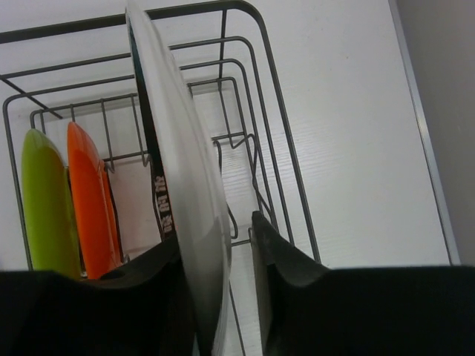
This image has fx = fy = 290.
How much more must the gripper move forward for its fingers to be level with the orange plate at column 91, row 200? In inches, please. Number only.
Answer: 0.9
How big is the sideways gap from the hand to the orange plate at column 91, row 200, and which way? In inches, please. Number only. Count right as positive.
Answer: -3.3
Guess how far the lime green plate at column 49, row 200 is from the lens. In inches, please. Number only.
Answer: 7.0
